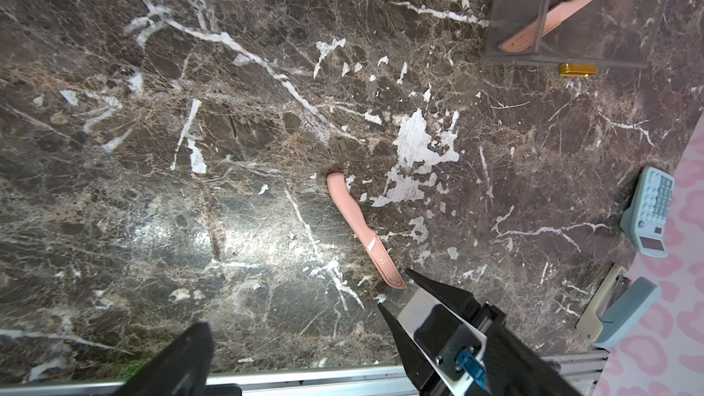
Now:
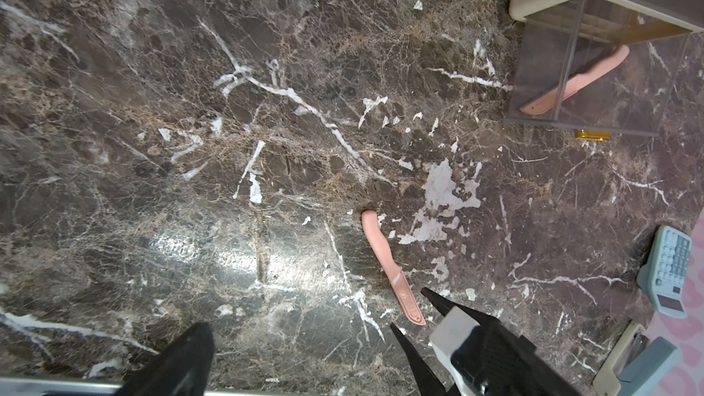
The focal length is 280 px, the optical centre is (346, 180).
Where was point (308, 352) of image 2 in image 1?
[282, 328]
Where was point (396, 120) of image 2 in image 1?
[358, 67]
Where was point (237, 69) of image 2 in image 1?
[152, 10]
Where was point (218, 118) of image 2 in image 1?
[137, 73]
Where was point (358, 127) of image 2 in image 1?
[314, 77]
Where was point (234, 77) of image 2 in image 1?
[150, 20]
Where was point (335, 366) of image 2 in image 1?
[313, 339]
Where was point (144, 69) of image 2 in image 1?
[25, 13]
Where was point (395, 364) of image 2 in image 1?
[377, 330]
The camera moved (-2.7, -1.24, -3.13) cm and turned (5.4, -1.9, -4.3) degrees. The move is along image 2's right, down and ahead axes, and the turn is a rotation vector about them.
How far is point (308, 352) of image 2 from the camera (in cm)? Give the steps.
Match in image 1: (282, 328)
Lens distortion: small, but non-square pixels can throw off triangulation
Depth ~ 31.4 cm
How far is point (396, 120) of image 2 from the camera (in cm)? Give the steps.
Match in image 1: (358, 67)
Lens distortion: small
With the camera's turn undone = (358, 67) rotated by (-5.4, 1.9, 4.3) degrees = (374, 98)
Shift in x = 374 - 396 = -22 px
Pixels from centre = 374 - 346 = 28 px
Depth = (focal length * move right - pixels from centre * move ahead) / shift = (280 * (-2.7) - 28 * (-3.13)) / (-22) = (-756 - (-87.64)) / (-22) = -668.36 / (-22) = 30.4 cm
